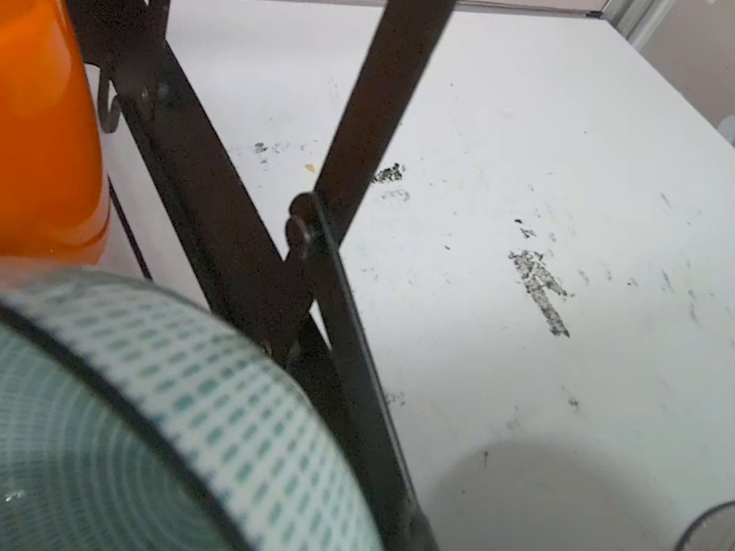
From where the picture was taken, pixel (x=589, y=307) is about 29.5 centimeters away.
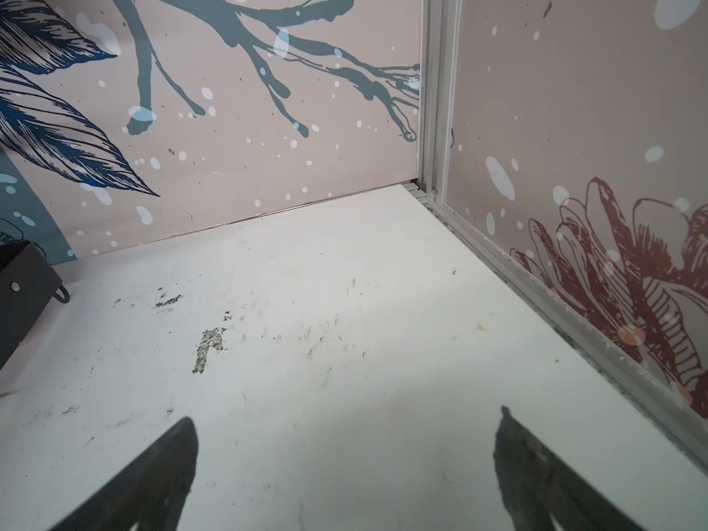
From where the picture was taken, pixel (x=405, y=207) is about 42.6 centimeters away.
